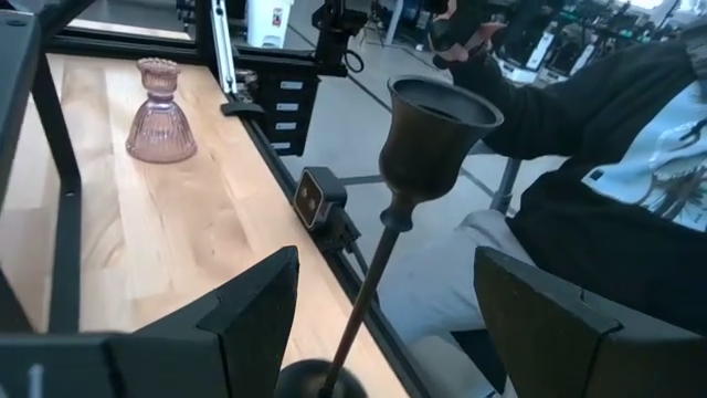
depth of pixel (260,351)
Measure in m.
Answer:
0.075 meters
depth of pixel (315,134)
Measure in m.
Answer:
2.300 meters
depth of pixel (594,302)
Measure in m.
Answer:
0.069 meters
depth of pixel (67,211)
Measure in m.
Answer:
0.285 meters
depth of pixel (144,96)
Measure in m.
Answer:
0.470 meters
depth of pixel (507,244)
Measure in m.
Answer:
0.620 meters
